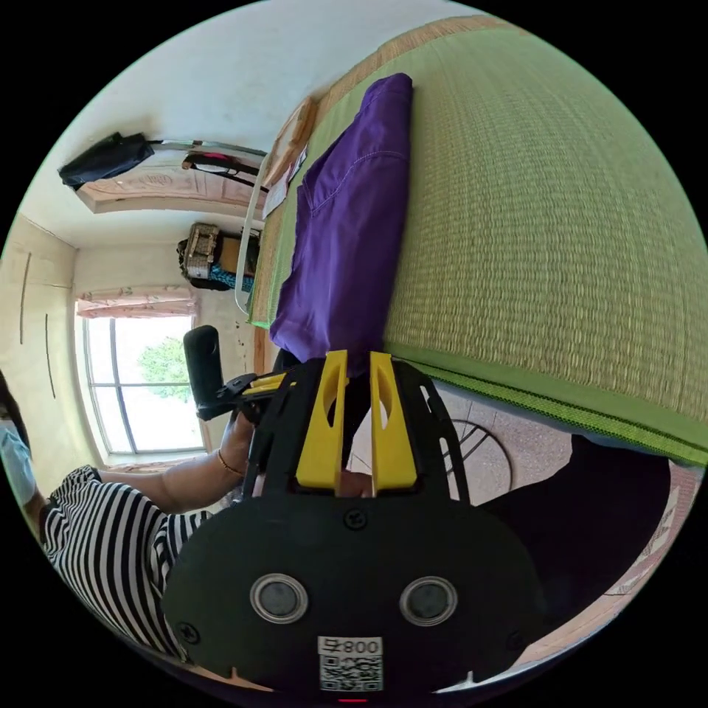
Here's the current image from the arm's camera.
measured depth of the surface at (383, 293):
26 cm
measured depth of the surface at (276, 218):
77 cm
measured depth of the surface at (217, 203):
159 cm
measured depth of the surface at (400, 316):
25 cm
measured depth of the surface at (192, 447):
332 cm
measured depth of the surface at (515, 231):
14 cm
